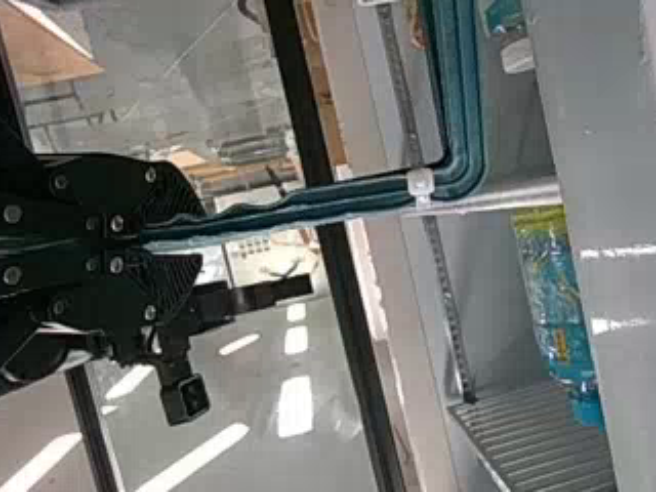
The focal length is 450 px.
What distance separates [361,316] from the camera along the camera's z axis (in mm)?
621

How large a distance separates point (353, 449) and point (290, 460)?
0.354 ft

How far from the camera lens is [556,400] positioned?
0.562 m

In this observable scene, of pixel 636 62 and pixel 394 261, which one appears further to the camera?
pixel 394 261

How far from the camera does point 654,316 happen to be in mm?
111

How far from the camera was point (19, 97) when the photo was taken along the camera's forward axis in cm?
74.6

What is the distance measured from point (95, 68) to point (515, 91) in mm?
652

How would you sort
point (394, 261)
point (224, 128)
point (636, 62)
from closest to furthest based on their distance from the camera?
point (636, 62), point (394, 261), point (224, 128)

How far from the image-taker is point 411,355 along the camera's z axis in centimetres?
61.7

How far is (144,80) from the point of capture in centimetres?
71.6

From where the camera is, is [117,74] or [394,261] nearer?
[394,261]

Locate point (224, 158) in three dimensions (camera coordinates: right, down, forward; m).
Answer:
(-0.164, -0.139, 0.712)

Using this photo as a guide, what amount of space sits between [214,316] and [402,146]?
1.091ft

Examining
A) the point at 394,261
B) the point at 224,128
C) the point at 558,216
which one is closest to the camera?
the point at 558,216

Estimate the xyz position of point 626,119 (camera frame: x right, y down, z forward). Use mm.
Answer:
(73, -31, 106)

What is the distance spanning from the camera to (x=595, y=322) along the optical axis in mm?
134

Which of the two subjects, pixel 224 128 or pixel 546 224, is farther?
pixel 224 128

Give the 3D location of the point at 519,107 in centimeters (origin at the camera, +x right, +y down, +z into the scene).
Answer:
(27.2, -19.7, 61.7)

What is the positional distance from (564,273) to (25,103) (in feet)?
2.737

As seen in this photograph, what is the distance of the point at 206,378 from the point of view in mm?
749

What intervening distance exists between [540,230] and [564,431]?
28.2cm

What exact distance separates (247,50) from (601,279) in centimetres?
67.3

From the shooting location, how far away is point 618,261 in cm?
11.9
